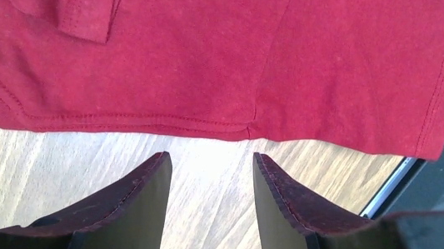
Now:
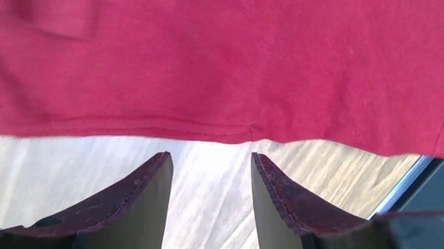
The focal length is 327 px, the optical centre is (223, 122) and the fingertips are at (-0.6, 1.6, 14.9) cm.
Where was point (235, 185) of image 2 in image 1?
[233, 182]
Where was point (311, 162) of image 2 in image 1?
[303, 161]
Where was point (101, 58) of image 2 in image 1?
[114, 60]
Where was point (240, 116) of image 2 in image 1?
[239, 115]
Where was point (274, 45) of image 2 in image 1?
[270, 51]
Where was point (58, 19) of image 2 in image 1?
[80, 24]
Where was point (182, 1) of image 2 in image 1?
[189, 11]
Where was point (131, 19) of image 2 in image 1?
[143, 26]
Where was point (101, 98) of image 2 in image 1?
[112, 97]
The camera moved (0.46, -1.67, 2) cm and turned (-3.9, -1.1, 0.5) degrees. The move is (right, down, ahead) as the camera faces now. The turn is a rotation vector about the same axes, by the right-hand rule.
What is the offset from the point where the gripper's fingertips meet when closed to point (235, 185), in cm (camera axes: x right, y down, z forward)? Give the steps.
Same point in image 1: (233, 182)
Lens distortion: small
Corrected for the turn = (233, 182) rotated by (3.9, 1.1, -0.5) degrees = (240, 159)
Shift in y = 159 - 185 = -26 px
Pixels from centre = 159 - 122 = 37 px
Depth = (focal length · move down - pixels from centre · move ahead) / shift = (327 · (-1.67) - 37 · 2) / (-26) = (-546.09 - 74) / (-26) = -620.09 / (-26) = 23.8 cm
Right of the camera = (x - centre x) · depth / focal length = (235 - 223) · 23.8 / 327 = 0.9 cm
Down from the camera = (y - centre y) · depth / focal length = (185 - 122) · 23.8 / 327 = 4.6 cm
Offset = (right, down, depth) - fingertips = (0.9, 4.6, 23.8) - (-0.6, 1.6, 14.9) = (1.5, 3.0, 8.9) cm
Between the fingers? no
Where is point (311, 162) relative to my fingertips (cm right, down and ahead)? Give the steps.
Same point in image 1: (303, 161)
Lens distortion: small
Corrected for the turn = (303, 161) rotated by (3.9, 1.1, -0.5) degrees = (309, 138)
Shift in y = 138 - 162 = -24 px
Pixels from centre = 138 - 122 = 16 px
Depth = (focal length · move down - pixels from centre · move ahead) / shift = (327 · (-1.67) - 16 · 2) / (-24) = (-546.09 - 32) / (-24) = -578.09 / (-24) = 24.1 cm
Right of the camera = (x - centre x) · depth / focal length = (311 - 223) · 24.1 / 327 = 6.5 cm
Down from the camera = (y - centre y) · depth / focal length = (162 - 122) · 24.1 / 327 = 2.9 cm
Offset = (right, down, depth) - fingertips = (6.5, 2.9, 24.1) - (-0.6, 1.6, 14.9) = (7.1, 1.3, 9.2) cm
Between the fingers? no
